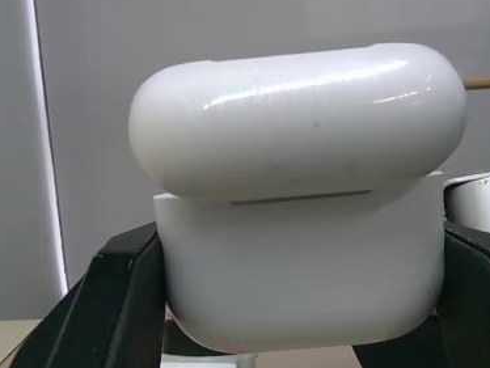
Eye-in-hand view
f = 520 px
Input: Set the gripper width for the white case at (x=298, y=219): how wide is it (cm)?
Output: approximately 4.9 centimetres
Input: How far does the white case at (x=298, y=219) lie from the point of view of this shot (cm)?
Output: approximately 8.7 centimetres
